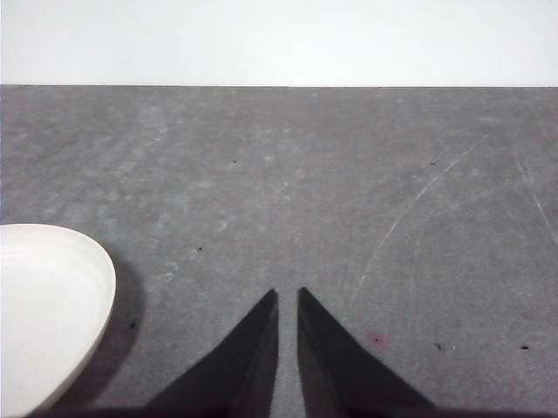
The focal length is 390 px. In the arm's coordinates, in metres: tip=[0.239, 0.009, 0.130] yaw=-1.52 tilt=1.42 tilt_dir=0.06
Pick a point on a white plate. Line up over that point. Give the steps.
White plate: pixel (58, 279)
Where the gripper would land: below the image
Error right in the image ≈ -0.176 m
Error up in the image ≈ 0.137 m
Image right, in the arm's axes = (cos(yaw), sin(yaw)) = (cos(-1.52), sin(-1.52)) = (0.051, -0.999)
Image up, in the arm's axes = (-sin(yaw), cos(yaw)) = (0.999, 0.051)
Move = error right × image right + error up × image up = -0.176 × (0.051, -0.999) + 0.137 × (0.999, 0.051) = (0.128, 0.183) m
Goal = tip + move = (0.239, 0.009) + (0.128, 0.183) = (0.367, 0.192) m
Length of the move = √(0.128² + 0.183²) = 0.223 m
Lined up to begin with (within 0.02 m)? 0.223 ≥ 0.02, so no
